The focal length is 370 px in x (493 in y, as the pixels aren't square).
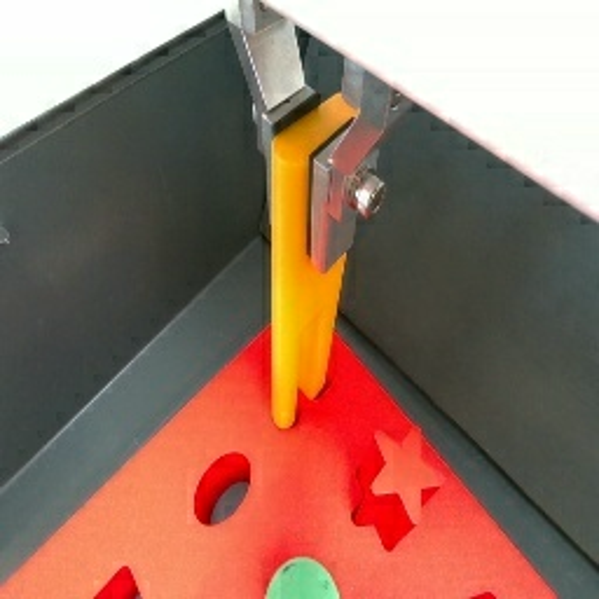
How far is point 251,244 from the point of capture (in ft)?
1.201

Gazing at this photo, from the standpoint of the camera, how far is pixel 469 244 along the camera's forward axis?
0.266 m

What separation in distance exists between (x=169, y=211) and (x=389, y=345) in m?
0.197

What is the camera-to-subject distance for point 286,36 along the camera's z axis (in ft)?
0.382

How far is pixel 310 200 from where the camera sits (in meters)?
0.125

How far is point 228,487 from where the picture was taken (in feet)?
0.819

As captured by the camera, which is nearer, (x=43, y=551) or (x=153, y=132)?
(x=43, y=551)

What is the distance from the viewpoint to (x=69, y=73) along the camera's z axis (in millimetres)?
239

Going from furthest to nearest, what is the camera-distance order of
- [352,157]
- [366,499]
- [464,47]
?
[366,499] → [352,157] → [464,47]

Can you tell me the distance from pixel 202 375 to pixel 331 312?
15.7 centimetres

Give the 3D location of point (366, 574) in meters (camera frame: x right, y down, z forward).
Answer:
(0.040, 0.112, 0.196)

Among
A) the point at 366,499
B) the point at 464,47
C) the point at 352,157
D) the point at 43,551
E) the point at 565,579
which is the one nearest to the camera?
the point at 464,47

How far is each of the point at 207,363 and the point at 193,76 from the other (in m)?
0.170

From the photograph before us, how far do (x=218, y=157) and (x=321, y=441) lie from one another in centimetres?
19.4

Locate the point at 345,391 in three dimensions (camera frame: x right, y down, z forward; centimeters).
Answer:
(3.5, 4.6, 24.4)

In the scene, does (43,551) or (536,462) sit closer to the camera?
(43,551)

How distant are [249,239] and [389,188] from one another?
142mm

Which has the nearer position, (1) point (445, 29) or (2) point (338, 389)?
(1) point (445, 29)

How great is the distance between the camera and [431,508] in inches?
8.29

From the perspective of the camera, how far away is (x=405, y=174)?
28.8 centimetres

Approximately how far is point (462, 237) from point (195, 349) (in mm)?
224

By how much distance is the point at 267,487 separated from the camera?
21.7cm

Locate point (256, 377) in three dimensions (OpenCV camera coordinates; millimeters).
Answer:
(-25, 40, 249)
